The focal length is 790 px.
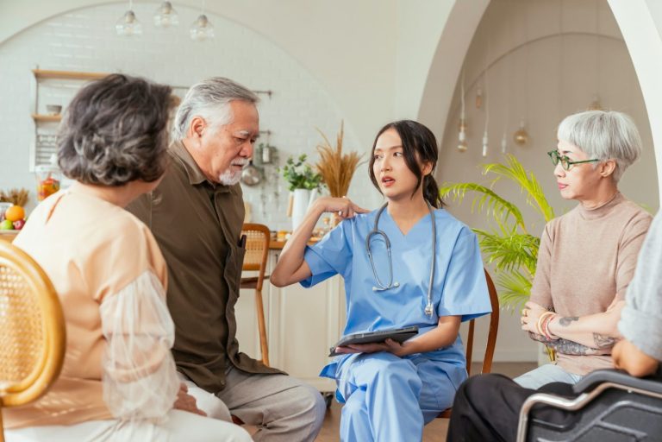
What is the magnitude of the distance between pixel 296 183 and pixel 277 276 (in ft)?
7.85

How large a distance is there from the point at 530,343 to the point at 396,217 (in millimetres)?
4342

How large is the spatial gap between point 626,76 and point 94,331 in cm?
591

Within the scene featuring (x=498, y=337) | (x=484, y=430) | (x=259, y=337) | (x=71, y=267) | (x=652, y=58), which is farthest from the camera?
(x=498, y=337)

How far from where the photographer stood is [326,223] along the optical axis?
15.3 ft

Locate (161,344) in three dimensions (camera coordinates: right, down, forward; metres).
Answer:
(-0.29, 0.21, 1.34)

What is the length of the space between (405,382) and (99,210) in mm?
974

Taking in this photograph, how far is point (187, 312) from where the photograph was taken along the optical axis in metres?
2.04

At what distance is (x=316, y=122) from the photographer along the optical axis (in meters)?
6.43

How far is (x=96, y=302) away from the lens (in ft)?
4.33

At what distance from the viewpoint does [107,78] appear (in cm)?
140

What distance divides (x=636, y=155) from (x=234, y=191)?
1114 mm

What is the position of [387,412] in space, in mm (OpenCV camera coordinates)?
(140, 475, 1974)

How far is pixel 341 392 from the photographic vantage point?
7.27 ft

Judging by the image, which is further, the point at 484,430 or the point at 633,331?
the point at 484,430

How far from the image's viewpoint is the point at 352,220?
240cm

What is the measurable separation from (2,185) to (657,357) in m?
5.62

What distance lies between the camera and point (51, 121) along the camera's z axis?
6082 millimetres

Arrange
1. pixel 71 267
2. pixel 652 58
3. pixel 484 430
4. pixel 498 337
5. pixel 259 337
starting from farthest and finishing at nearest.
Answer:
pixel 498 337 > pixel 259 337 > pixel 652 58 > pixel 484 430 > pixel 71 267

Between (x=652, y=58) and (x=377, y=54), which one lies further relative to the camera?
(x=377, y=54)

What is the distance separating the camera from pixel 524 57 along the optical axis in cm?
640

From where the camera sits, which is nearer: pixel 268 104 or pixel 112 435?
pixel 112 435

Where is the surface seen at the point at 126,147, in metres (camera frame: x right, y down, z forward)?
(-0.35, -0.13, 1.37)
